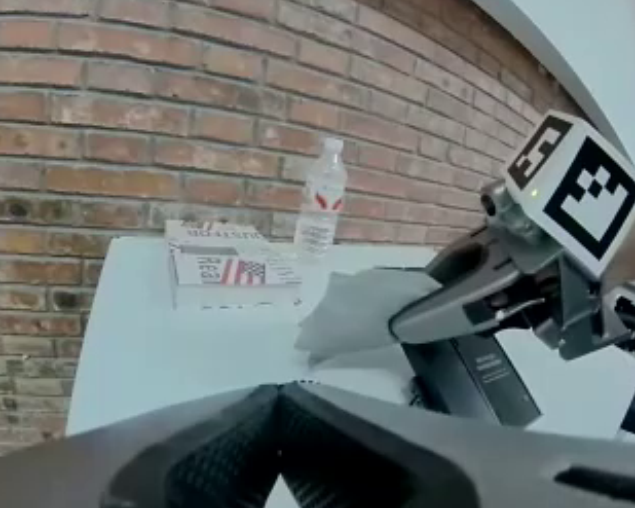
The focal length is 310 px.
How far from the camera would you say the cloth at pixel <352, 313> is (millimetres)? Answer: 245
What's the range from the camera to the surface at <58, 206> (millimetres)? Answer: 419
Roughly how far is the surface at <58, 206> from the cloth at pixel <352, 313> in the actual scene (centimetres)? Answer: 51.5
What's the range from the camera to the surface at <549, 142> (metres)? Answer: 0.168
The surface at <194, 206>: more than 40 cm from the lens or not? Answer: Yep.
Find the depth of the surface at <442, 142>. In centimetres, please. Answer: 79.5
